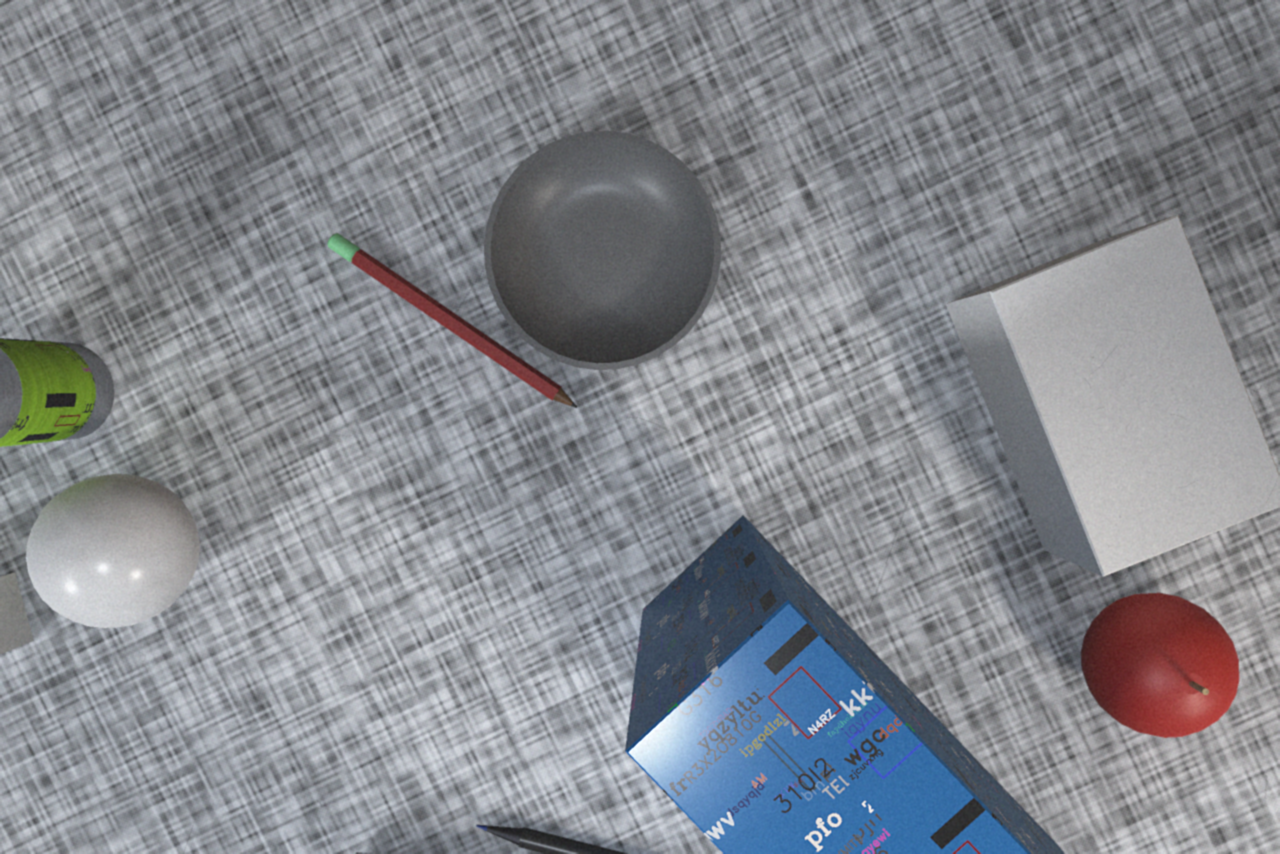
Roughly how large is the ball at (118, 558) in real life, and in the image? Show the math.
Physical size ≈ 6.4 cm
Opposite edges: (70, 486), (155, 614)
Size in pixels = √((155 − 70)² + (614 − 486)²) = 154 px
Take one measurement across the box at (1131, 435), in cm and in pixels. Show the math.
Physical size ≈ 12.3 cm
Opposite edges: (1061, 257), (1175, 547)
Size in pixels = √((1175 − 1061)² + (547 − 257)²) = 312 px
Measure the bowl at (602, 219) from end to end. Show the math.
Physical size ≈ 10.3 cm
Opposite edges: (602, 131), (602, 369)
Size in pixels = 369 − 131 = 238 px
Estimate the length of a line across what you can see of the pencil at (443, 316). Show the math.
Physical size ≈ 13.5 cm
Opposite edges: (330, 238), (576, 407)
Size in pixels = √((576 − 330)² + (407 − 238)²) = 298 px
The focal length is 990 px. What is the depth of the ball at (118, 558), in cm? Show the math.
Distance from the camera = focal length × physical size ÷ size in pixels = 990 × 6.4 ÷ 154 = 41.1 cm
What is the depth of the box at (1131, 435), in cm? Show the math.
Distance from the camera = focal length × physical size ÷ size in pixels = 990 × 12.3 ÷ 312 = 39.0 cm
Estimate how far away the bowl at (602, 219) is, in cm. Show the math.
Distance from the camera = focal length × physical size ÷ size in pixels = 990 × 10.3 ÷ 238 = 42.8 cm
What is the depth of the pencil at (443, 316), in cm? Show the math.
Distance from the camera = focal length × physical size ÷ size in pixels = 990 × 13.5 ÷ 298 = 44.8 cm
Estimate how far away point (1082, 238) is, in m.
0.444
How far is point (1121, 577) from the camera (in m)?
0.451
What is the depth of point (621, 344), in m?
0.441
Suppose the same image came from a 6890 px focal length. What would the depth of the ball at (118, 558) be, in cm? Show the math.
Distance from the camera = focal length × physical size ÷ size in pixels = 6890 × 6.4 ÷ 154 = 286.3 cm
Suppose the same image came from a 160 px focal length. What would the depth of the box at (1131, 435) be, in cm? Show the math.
Distance from the camera = focal length × physical size ÷ size in pixels = 160 × 12.3 ÷ 312 = 6.3 cm
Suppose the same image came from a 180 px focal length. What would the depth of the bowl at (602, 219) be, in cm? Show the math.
Distance from the camera = focal length × physical size ÷ size in pixels = 180 × 10.3 ÷ 238 = 7.8 cm
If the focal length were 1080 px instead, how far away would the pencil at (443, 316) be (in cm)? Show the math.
Distance from the camera = focal length × physical size ÷ size in pixels = 1080 × 13.5 ÷ 298 = 48.9 cm
